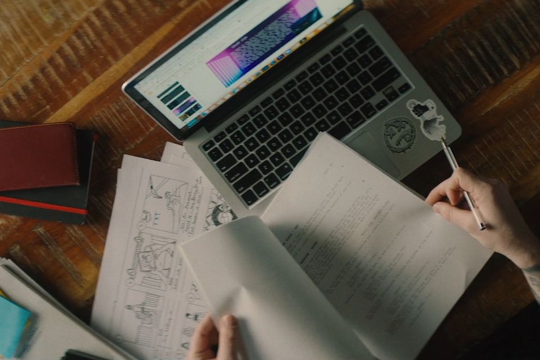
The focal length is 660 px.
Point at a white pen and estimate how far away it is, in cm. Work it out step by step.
Pixel: (465, 193)
Opposite edges: (441, 138), (483, 229)
Apparent size = √((483 − 441)² + (229 − 138)²) = 100 px
Physical size ≈ 13.4 cm
Distance = focal length × physical size ÷ apparent size = 660 × 13.4 ÷ 100 = 88.4 cm
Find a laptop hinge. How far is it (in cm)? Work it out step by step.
Pixel: (273, 77)
Opposite edges: (203, 127), (341, 25)
Apparent size = √((341 − 203)² + (127 − 25)²) = 172 px
Physical size ≈ 23.8 cm
Distance = focal length × physical size ÷ apparent size = 660 × 23.8 ÷ 172 = 91.3 cm
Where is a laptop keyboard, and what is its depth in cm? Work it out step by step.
Pixel: (304, 115)
Opposite edges: (224, 174), (386, 55)
Apparent size = √((386 − 224)² + (174 − 55)²) = 201 px
Physical size ≈ 27.9 cm
Distance = focal length × physical size ÷ apparent size = 660 × 27.9 ÷ 201 = 91.6 cm
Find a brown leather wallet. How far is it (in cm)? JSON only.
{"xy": [26, 158], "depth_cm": 91.2}
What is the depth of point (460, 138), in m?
0.920
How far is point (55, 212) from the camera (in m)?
0.928
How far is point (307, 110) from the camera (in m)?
0.911
